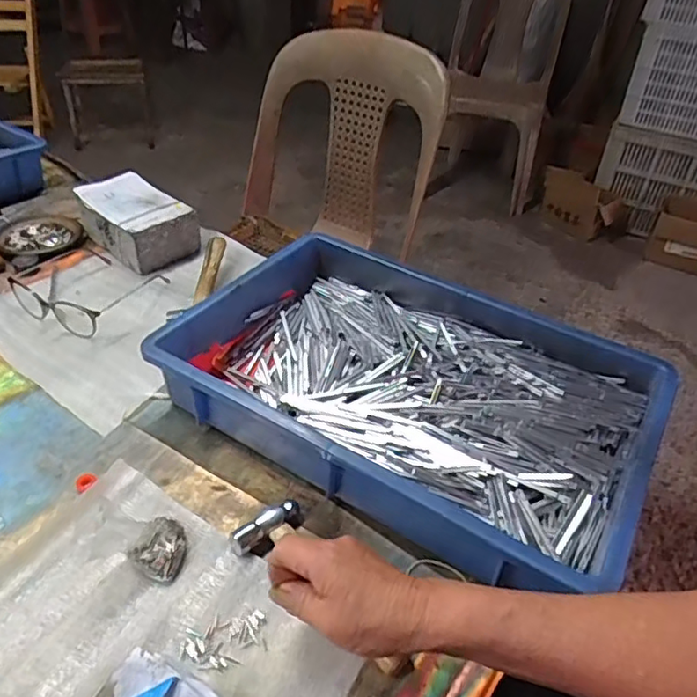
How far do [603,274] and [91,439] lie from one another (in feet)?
4.965

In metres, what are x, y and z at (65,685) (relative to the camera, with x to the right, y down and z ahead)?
(-0.179, 0.214, 0.373)

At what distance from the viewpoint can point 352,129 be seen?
1028mm

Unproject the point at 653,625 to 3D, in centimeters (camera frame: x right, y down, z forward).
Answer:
(16.4, 14.9, 32.2)

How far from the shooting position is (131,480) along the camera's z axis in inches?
19.59

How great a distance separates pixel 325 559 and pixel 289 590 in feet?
0.139

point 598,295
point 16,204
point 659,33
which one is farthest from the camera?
point 598,295

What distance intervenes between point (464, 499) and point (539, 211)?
64.26 inches

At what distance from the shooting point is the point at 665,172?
1.647 metres

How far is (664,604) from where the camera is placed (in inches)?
13.02

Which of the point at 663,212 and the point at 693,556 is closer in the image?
the point at 693,556

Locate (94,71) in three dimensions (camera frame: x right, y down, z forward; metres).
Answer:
(-0.879, -0.958, 2.004)

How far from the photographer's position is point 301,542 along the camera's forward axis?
0.378m

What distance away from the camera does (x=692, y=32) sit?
4.526 feet

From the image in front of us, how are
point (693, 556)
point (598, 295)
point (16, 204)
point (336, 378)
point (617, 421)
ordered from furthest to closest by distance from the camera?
point (598, 295) > point (693, 556) > point (16, 204) > point (336, 378) > point (617, 421)

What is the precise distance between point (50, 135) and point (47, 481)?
2123 mm

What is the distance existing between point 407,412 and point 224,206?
1.635 meters

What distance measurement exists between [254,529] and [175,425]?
0.154 metres

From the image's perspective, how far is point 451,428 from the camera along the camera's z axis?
0.528m

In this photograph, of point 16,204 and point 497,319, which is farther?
point 16,204

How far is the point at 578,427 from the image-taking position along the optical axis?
52.8 cm

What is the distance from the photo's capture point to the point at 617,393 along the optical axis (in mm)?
566

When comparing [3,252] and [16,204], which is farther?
[16,204]
